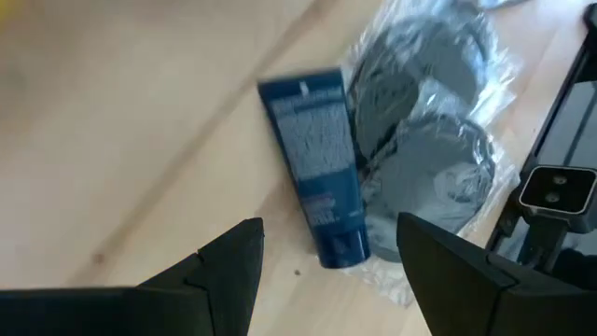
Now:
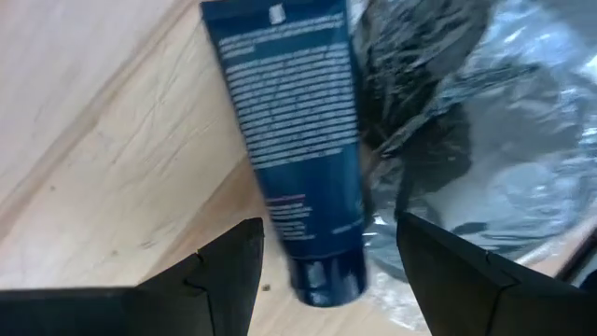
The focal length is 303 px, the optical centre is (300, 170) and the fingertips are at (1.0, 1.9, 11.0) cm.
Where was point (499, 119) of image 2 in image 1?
[431, 143]
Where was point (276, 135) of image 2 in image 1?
[310, 158]
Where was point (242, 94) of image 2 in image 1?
[287, 134]
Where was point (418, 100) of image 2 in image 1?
[386, 136]
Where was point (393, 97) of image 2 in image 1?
[371, 135]
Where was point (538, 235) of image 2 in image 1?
[463, 216]
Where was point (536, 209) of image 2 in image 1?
[460, 199]
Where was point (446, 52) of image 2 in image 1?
[398, 108]
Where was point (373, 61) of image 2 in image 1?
[358, 115]
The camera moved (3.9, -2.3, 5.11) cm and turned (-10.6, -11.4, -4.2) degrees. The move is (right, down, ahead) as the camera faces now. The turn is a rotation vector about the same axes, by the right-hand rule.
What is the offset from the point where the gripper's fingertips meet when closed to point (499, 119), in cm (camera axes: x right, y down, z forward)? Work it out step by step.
Same point in image 1: (431, 143)
Lens distortion: small
Without the rotation = (431, 143) rotated by (10.6, 11.4, 4.2) degrees = (521, 92)
Shift in y = 92 - 119 = -27 px
Pixels from centre = 92 - 170 = -78 px
Depth = (focal length · move down - pixels from centre · move ahead) / shift = (303 · (-2.3) - (-78) · 5.11) / (-27) = (-696.9 - (-398.58)) / (-27) = -298.32 / (-27) = 11.0 cm
Right of the camera = (x - centre x) · depth / focal length = (499 - 300) · 11.0 / 303 = 7.2 cm
Down from the camera = (y - centre y) · depth / focal length = (119 - 170) · 11.0 / 303 = -1.9 cm
Offset = (right, down, depth) - fingertips = (7.2, -1.9, 11.0) - (1.0, 1.9, 11.0) = (6.2, -3.8, 0.0) cm
Between the fingers? no
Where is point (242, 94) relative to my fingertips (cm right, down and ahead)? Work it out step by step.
Same point in image 1: (287, 134)
Lens distortion: small
Without the rotation = (287, 134) rotated by (10.6, 11.4, 4.2) degrees = (354, 76)
Shift in x = 354 - 242 = 112 px
Pixels from centre = 354 - 300 = 54 px
Depth = (focal length · move right - pixels from centre · move ahead) / shift = (303 · 3.9 - 54 · 5.11) / 112 = (1181.7 - 275.94) / 112 = 905.76 / 112 = 8.1 cm
Right of the camera = (x - centre x) · depth / focal length = (242 - 300) · 8.1 / 303 = -1.6 cm
Down from the camera = (y - centre y) · depth / focal length = (94 - 170) · 8.1 / 303 = -2.0 cm
Offset = (right, down, depth) - fingertips = (-1.6, -2.0, 8.1) - (1.0, 1.9, 11.0) = (-2.6, -3.9, -2.9) cm
Between the fingers? no
